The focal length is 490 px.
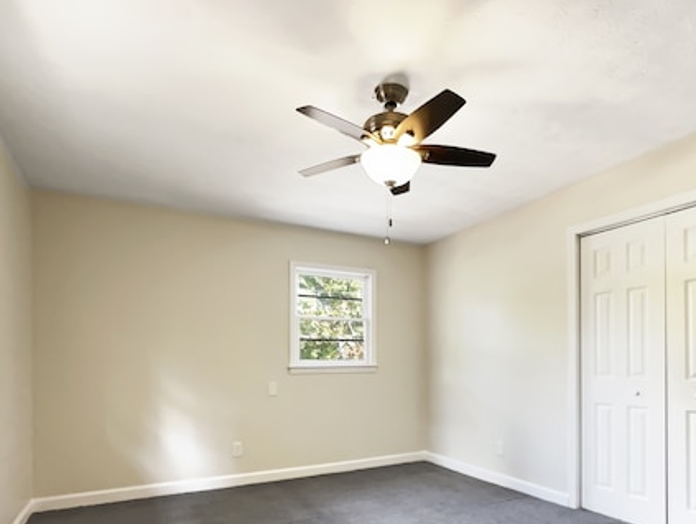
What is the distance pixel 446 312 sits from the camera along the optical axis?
5.28 meters

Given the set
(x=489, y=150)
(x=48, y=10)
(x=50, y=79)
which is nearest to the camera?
(x=48, y=10)

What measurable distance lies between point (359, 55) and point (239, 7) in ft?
1.75

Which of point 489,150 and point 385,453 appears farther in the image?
point 385,453

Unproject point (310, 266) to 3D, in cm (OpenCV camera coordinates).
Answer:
(-37, 6, 514)

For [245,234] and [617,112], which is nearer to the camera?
[617,112]

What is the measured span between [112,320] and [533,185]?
144 inches

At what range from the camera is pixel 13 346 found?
11.3 ft

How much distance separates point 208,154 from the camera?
3404 millimetres

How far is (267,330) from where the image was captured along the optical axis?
484 centimetres

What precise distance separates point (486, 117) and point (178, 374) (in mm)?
3325

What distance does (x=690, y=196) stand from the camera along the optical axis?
298 centimetres

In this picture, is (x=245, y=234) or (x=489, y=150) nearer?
(x=489, y=150)

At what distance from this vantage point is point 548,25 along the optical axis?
205cm

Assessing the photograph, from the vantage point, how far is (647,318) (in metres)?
3.22

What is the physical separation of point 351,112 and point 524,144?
3.78ft

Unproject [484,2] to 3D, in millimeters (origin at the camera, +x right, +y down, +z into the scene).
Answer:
(526, -975, 1932)

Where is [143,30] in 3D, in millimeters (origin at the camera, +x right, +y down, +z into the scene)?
(-819, -928, 2172)

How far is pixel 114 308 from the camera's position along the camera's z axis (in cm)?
432

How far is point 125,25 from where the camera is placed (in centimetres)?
215

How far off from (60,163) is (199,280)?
1459mm

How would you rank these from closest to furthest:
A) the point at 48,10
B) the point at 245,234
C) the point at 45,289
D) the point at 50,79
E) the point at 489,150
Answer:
1. the point at 48,10
2. the point at 50,79
3. the point at 489,150
4. the point at 45,289
5. the point at 245,234

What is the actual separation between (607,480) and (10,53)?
14.2 feet
